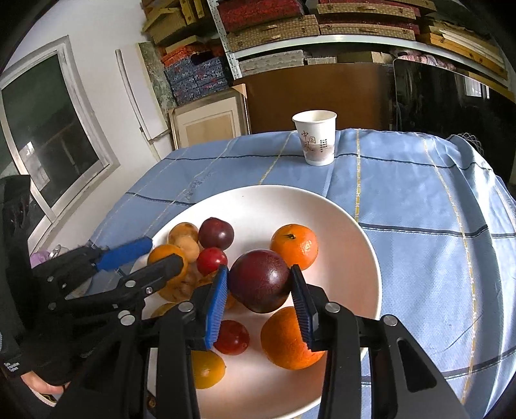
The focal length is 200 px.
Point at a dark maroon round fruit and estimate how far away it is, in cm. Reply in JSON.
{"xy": [258, 275], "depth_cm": 11.0}
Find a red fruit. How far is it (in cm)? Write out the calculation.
Pixel: (210, 258)
Edge pixels: (197, 266), (224, 252)
Apparent size = √((224 − 197)² + (266 − 252)²) = 30 px
Actual size ≈ 3.0 cm
Distance from the camera = focal length × actual size / apparent size = 200 × 3.0 / 30 = 20.0 cm
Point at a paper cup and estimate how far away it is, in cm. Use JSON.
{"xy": [314, 125], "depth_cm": 26.7}
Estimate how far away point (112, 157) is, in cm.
102.9
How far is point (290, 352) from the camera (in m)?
0.102
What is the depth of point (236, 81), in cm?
100.8
